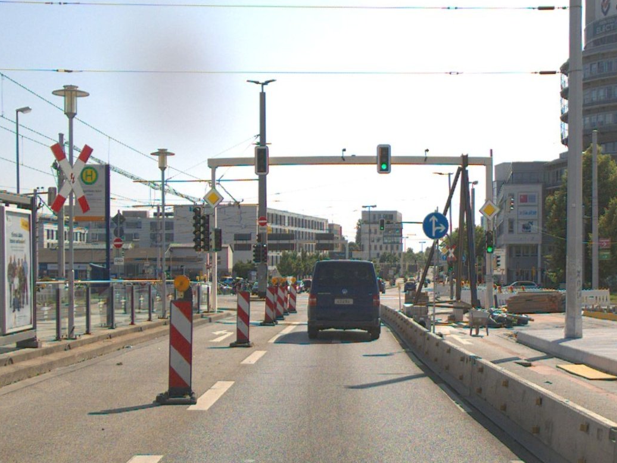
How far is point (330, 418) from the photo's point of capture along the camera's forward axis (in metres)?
10.3

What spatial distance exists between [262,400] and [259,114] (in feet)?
165

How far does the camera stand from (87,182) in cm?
2248

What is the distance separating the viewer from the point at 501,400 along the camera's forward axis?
34.3 feet

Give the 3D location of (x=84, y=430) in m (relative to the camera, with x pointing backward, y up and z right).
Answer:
(-9.44, -1.86, -2.19)

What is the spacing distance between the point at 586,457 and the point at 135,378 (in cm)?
874

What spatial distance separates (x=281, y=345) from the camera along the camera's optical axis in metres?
21.7

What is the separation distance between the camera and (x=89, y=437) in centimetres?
912

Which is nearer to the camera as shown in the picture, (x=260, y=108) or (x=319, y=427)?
(x=319, y=427)

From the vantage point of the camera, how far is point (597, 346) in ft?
61.8

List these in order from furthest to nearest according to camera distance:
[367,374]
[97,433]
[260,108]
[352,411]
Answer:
[260,108]
[367,374]
[352,411]
[97,433]

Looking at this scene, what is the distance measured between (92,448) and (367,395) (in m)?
4.72

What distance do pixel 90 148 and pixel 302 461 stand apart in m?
11.7

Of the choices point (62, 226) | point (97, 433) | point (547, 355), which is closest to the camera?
point (97, 433)

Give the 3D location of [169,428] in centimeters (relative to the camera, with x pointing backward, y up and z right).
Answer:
(-957, -187, -138)

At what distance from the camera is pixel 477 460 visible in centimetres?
794

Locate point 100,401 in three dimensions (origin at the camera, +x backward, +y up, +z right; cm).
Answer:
(-1174, -197, -253)

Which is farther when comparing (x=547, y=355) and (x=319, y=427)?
(x=547, y=355)

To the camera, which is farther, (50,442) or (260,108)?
(260,108)

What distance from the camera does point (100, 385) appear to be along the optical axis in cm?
1322

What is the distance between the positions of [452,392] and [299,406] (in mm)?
2491

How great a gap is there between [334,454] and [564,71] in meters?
15.9

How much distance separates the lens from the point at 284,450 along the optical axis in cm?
841
